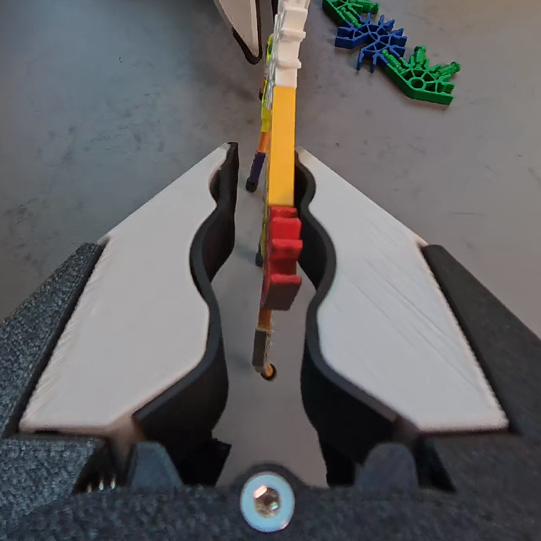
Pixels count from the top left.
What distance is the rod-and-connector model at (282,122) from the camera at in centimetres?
The depth of the rod-and-connector model at (282,122) is 12.1 cm.

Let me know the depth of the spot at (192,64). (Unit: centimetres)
The depth of the spot at (192,64) is 23.9 cm.

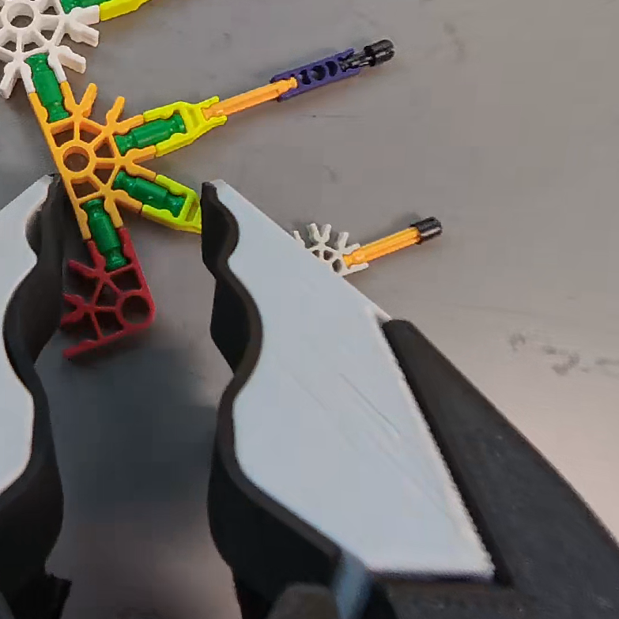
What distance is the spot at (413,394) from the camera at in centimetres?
The depth of the spot at (413,394) is 9.0 cm.

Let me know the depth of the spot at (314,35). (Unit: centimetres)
The depth of the spot at (314,35) is 16.7 cm.

